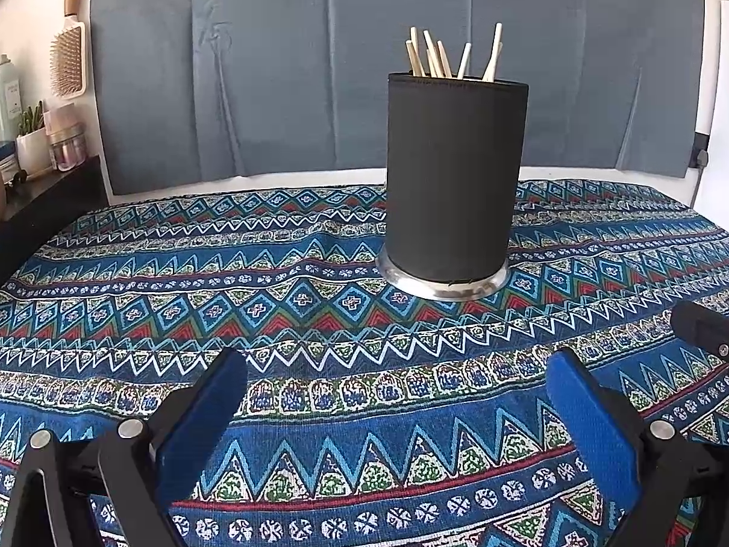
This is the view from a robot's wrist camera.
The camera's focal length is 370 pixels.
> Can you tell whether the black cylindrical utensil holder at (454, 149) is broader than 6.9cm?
Yes
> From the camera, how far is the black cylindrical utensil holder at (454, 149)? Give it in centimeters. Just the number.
23.7
